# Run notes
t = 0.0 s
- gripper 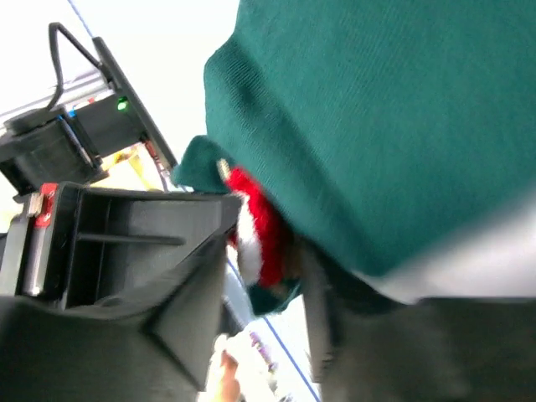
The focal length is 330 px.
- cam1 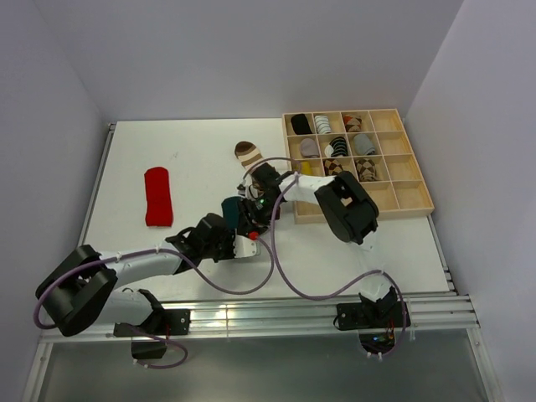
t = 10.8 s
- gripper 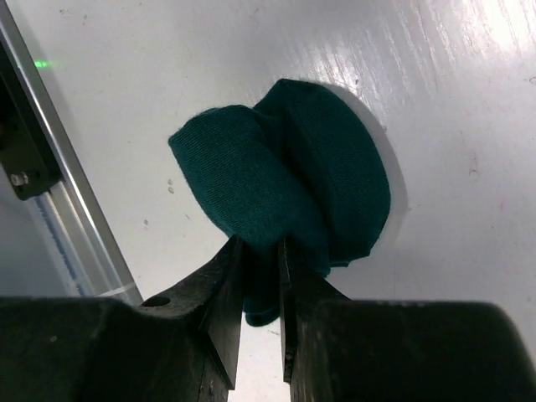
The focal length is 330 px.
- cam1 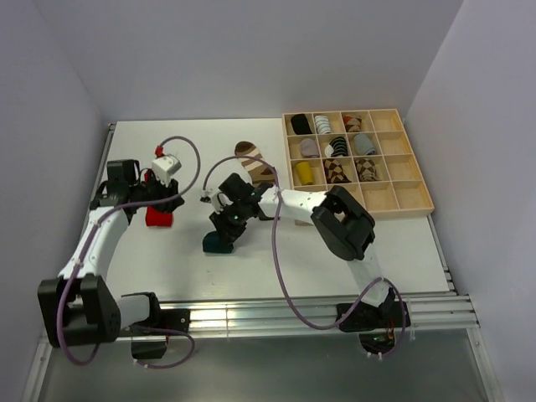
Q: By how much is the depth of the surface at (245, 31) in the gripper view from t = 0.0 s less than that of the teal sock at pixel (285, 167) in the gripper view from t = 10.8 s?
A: 28 mm
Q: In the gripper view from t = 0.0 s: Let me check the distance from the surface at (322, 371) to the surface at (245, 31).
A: 101 mm
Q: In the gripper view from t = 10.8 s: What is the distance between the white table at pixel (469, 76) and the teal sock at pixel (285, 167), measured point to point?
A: 73 mm
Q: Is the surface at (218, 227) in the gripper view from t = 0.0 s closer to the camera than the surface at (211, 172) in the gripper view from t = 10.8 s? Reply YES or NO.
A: NO
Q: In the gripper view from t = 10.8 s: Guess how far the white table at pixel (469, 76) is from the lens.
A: 112 mm
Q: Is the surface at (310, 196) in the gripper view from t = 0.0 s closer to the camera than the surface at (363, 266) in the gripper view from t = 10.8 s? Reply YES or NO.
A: YES
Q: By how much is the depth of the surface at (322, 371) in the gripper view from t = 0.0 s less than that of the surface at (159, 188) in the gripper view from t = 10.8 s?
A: 141 mm
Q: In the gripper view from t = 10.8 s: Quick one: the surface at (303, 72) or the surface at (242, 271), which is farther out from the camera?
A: the surface at (303, 72)
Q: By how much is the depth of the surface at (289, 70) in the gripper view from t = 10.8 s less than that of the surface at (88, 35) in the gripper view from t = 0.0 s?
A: 331 mm
